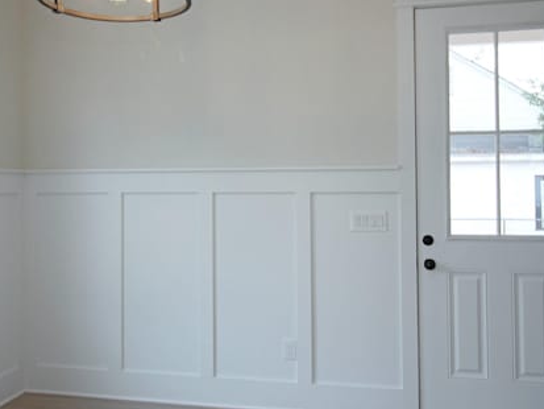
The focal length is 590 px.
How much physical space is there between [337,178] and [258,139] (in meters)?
0.53

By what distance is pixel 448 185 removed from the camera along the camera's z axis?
343 centimetres

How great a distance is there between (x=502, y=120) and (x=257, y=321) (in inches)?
72.3

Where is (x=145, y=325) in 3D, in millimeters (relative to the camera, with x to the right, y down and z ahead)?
(-800, 760, 3718)

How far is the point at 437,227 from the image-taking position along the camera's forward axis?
344 centimetres

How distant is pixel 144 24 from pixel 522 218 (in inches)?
100

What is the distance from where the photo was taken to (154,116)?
3.67 m

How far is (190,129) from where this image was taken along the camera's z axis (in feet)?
11.9

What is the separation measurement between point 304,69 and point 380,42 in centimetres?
46

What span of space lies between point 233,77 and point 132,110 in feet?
2.25

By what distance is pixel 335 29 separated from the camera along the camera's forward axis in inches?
138

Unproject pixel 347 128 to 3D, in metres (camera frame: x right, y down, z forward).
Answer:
(0.44, -0.45, 3.50)

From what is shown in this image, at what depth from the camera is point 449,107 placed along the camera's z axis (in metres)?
3.43

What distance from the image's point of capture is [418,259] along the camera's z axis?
136 inches

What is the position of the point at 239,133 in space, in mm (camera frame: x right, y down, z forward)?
(-203, -432, 3598)

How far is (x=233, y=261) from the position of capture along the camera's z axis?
3622mm

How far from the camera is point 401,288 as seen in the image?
3472 mm

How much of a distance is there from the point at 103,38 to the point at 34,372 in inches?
87.3
